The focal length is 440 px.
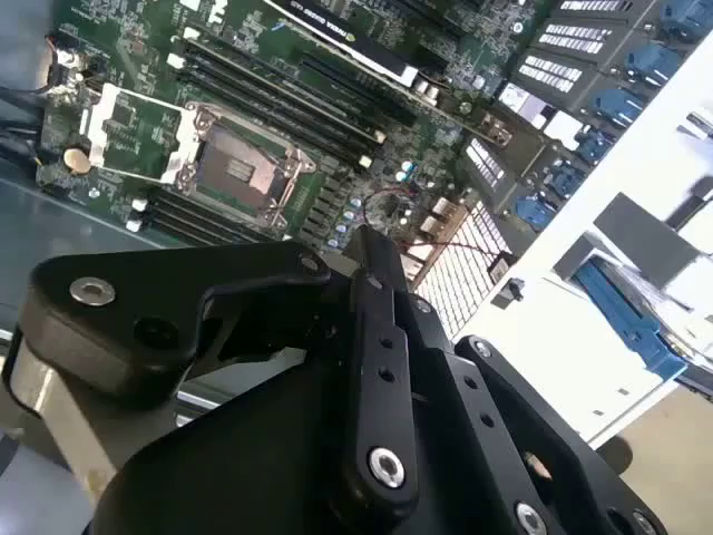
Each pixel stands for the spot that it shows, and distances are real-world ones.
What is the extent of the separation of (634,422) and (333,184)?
1884 mm

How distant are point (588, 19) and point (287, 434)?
0.270 metres

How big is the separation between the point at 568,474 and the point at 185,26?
0.326m

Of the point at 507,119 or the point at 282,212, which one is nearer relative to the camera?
the point at 507,119

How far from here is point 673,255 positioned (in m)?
0.259

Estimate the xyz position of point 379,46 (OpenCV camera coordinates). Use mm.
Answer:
(13, -119, 237)

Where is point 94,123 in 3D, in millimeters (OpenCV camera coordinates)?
(-174, -96, 291)

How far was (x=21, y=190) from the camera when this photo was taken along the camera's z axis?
0.345 meters

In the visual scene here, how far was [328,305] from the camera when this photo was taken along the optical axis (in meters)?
0.110

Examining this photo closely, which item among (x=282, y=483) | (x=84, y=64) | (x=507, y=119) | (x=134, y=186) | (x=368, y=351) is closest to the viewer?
(x=282, y=483)

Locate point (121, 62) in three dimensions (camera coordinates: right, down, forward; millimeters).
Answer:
(-163, -142, 304)

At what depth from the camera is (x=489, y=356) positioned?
0.115 meters

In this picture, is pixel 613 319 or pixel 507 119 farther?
pixel 613 319

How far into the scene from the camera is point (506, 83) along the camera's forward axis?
308 millimetres

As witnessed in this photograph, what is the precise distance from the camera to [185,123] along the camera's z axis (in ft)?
1.036

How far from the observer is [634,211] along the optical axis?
30.9 cm

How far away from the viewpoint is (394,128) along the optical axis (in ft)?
1.064

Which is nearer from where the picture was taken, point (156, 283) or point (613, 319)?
point (156, 283)

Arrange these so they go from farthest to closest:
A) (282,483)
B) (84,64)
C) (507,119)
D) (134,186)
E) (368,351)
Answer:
(134,186)
(84,64)
(507,119)
(368,351)
(282,483)

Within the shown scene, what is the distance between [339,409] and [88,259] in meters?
0.051

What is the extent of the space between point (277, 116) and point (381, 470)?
29.8cm

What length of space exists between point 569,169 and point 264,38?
0.694 ft

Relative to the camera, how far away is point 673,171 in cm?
35.5
